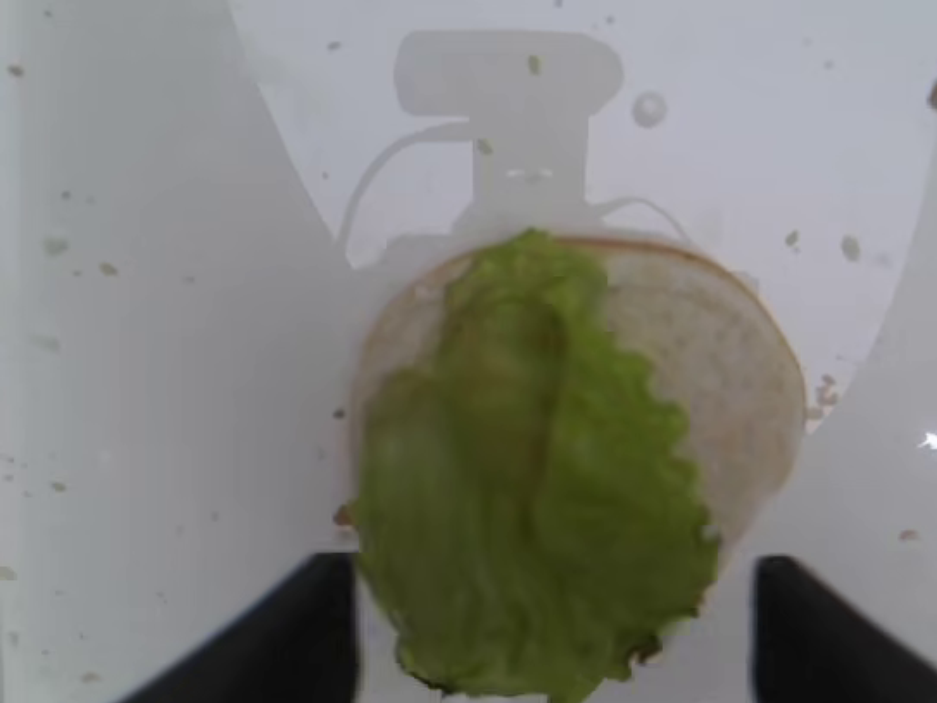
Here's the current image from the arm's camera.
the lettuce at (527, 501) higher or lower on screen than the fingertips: higher
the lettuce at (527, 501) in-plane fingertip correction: left by 0.2 inches and up by 0.5 inches
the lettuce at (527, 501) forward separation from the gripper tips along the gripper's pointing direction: 0.5 inches
